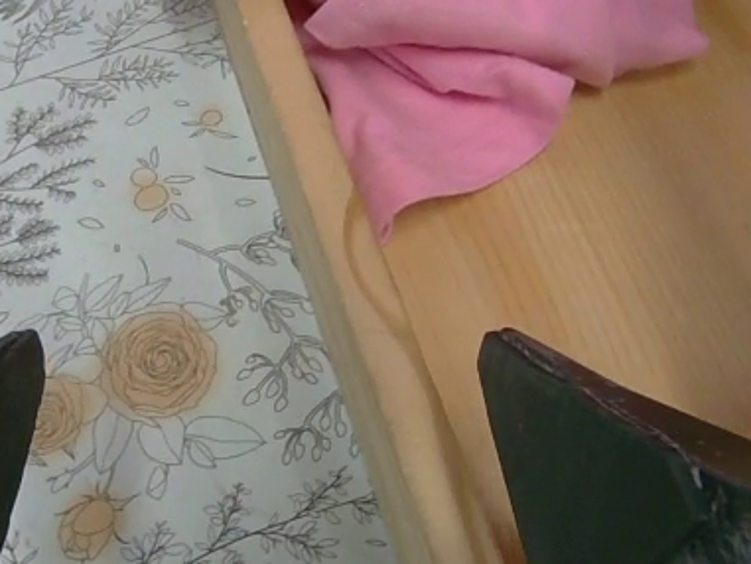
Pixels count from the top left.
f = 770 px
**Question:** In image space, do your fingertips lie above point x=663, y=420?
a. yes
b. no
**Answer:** a. yes

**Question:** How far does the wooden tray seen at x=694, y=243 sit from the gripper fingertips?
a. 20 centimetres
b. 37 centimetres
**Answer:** a. 20 centimetres

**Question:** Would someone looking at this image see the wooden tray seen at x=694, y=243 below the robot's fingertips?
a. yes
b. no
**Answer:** b. no

